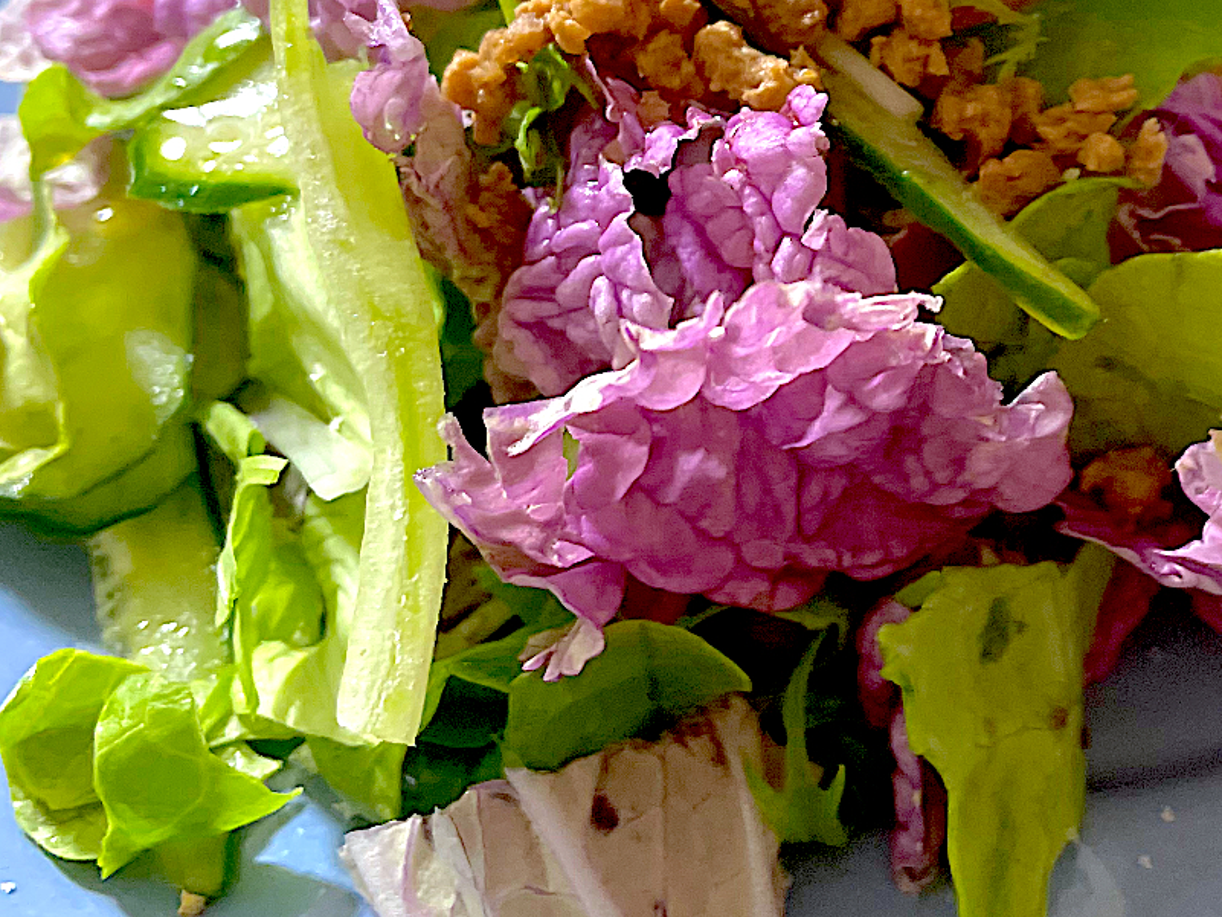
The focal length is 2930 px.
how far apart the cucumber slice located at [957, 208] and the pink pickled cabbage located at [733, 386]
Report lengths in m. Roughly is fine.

roughly 0.03 metres

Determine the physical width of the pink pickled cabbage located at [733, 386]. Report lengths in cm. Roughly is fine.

6 centimetres, roughly.

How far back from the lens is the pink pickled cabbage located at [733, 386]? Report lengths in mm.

283 millimetres.

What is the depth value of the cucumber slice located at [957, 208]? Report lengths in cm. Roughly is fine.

30 centimetres from the camera.

